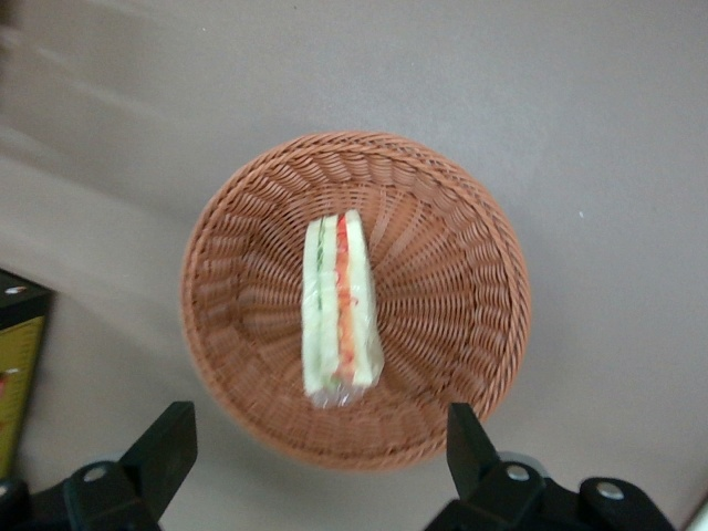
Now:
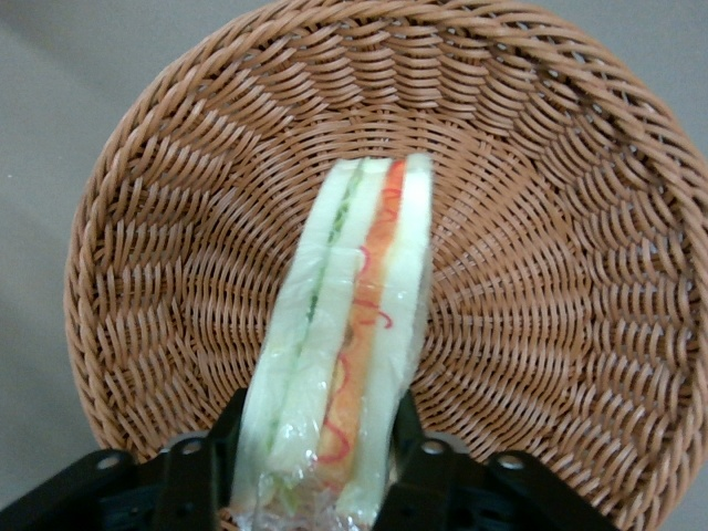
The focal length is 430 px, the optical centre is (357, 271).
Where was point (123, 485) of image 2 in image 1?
on the gripper
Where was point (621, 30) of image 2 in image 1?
[440, 108]
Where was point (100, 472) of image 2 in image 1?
on the gripper
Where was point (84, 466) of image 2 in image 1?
on the gripper
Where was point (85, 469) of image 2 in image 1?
on the gripper
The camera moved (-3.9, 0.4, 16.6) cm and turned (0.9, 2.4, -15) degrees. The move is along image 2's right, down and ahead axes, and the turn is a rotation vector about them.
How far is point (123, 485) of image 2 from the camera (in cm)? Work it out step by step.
Same point in image 1: it moves with the camera, so can't triangulate
Depth by eye ~ 10.5 cm
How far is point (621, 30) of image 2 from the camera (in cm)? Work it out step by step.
Same point in image 1: (440, 108)
Lens distortion: small
Corrected for the turn = (440, 108) rotated by (-0.9, -2.4, 15) degrees = (459, 141)
Disparity in x = 459 - 621 = -162 px
Pixels from centre = 459 - 357 = 102 px
Depth = (focal length * move right - pixels from centre * move ahead) / disparity = (430 * (-3.9) - 102 * 16.6) / (-162) = (-1677 - 1693.2) / (-162) = -3370.2 / (-162) = 20.8 cm
